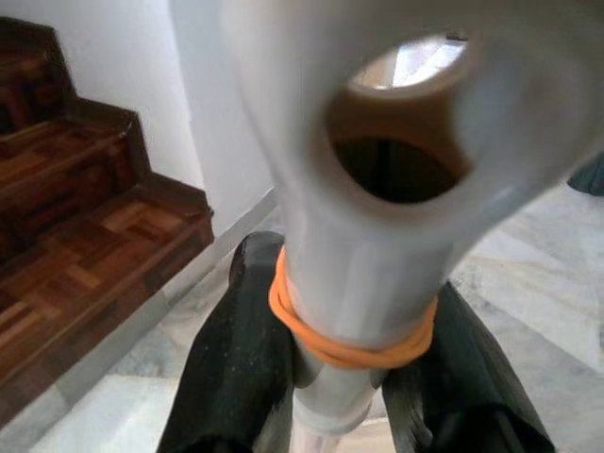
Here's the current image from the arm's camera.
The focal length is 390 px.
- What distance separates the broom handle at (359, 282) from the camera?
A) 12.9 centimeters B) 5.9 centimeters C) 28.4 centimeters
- B
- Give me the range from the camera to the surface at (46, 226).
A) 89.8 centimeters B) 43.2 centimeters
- A
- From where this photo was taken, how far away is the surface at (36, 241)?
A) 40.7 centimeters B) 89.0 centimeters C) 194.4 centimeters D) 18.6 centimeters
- B
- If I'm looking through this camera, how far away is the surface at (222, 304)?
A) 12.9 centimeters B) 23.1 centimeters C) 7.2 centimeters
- C
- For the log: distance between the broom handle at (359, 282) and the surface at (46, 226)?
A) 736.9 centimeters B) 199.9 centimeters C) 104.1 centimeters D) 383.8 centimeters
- C
